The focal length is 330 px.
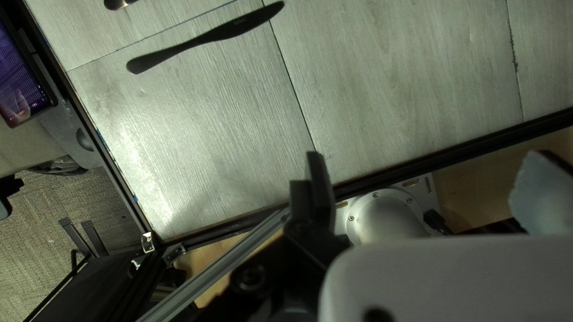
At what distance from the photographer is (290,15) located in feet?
1.50

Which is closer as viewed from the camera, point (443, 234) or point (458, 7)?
point (458, 7)

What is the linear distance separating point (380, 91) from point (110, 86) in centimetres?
39.8

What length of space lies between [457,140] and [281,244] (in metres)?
0.49

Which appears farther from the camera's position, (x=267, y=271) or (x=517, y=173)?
(x=517, y=173)

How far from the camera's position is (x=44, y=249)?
5.420ft

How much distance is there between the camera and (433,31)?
46.5 centimetres

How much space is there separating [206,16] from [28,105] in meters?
0.32

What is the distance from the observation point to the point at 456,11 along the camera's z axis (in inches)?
17.95

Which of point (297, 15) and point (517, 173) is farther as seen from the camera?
point (517, 173)

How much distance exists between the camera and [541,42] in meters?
0.47

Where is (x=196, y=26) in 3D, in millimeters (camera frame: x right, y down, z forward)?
(-125, -187, 464)

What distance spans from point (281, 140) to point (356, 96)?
13.1 centimetres

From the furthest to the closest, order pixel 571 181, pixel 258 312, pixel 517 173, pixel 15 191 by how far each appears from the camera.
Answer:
1. pixel 15 191
2. pixel 517 173
3. pixel 571 181
4. pixel 258 312

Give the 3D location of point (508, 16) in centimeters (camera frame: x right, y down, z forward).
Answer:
(30.0, -19.6, 45.8)

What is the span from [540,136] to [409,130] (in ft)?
0.65

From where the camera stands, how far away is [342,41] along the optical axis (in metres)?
0.47

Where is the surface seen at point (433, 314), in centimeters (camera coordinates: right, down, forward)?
(2.9, 3.1, 6.7)

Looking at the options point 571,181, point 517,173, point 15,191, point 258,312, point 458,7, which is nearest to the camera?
point 258,312

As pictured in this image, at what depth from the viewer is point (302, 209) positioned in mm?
122

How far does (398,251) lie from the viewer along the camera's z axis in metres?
0.08

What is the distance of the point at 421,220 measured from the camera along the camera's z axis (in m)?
0.55

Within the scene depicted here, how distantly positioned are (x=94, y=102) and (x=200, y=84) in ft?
0.54
